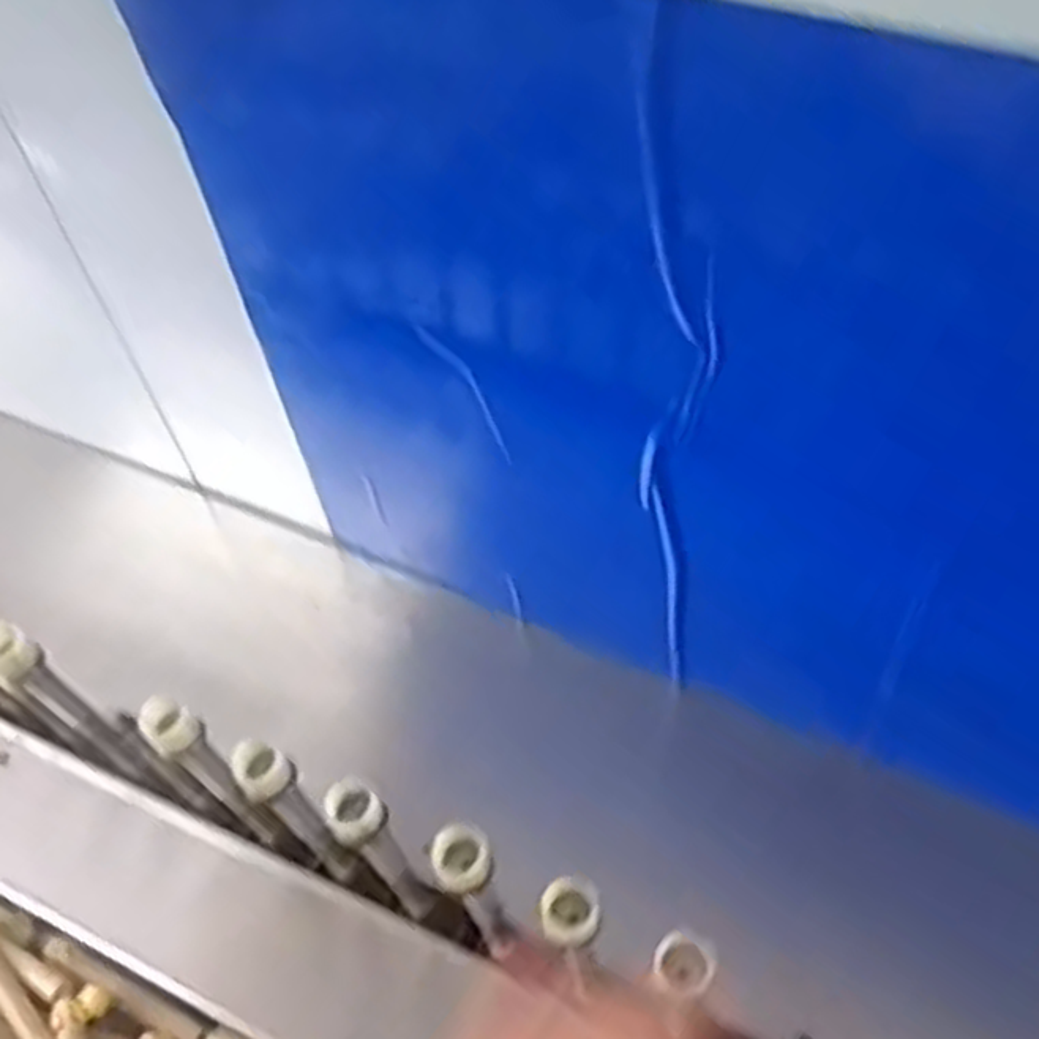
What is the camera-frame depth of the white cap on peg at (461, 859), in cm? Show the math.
Opposite edges: (461, 822), (461, 896)
Real size across the view ≈ 3.2 cm
Apparent size = 896 - 822 = 74 px
Focal length ≈ 1090 px
Distance from the camera = focal length * real size / apparent size = 1090 * 3.2 / 74 = 47.1 cm
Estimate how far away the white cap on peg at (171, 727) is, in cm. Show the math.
Opposite edges: (144, 702), (190, 747)
Real size across the view ≈ 3.1 cm
Apparent size = sqrt((190 - 144)^2 + (747 - 702)^2) = 64 px
Distance from the camera = focal length * real size / apparent size = 1090 * 3.1 / 64 = 52.8 cm
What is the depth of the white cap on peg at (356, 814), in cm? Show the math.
Opposite edges: (331, 786), (374, 838)
Real size across the view ≈ 3.0 cm
Apparent size = sqrt((374 - 331)^2 + (838 - 786)^2) = 67 px
Distance from the camera = focal length * real size / apparent size = 1090 * 3.0 / 67 = 48.8 cm
